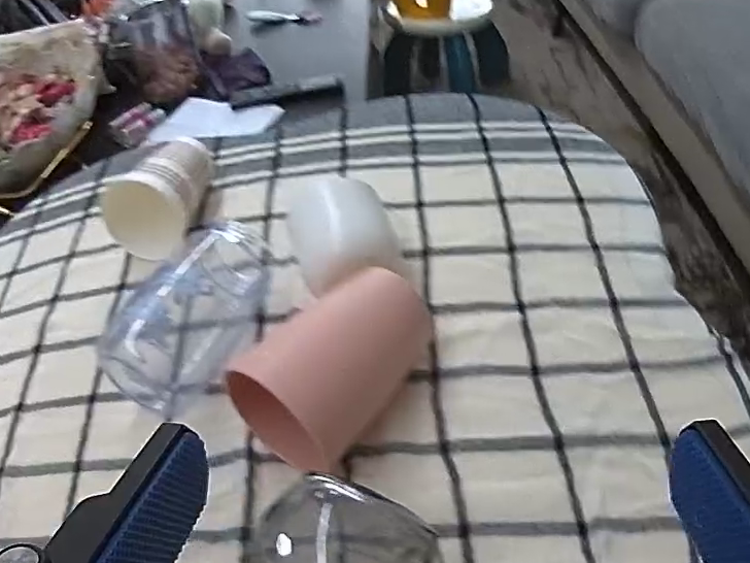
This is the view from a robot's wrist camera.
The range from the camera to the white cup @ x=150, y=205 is 43 cm.
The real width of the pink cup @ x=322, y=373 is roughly 7 cm.
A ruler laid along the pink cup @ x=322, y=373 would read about 12 cm.
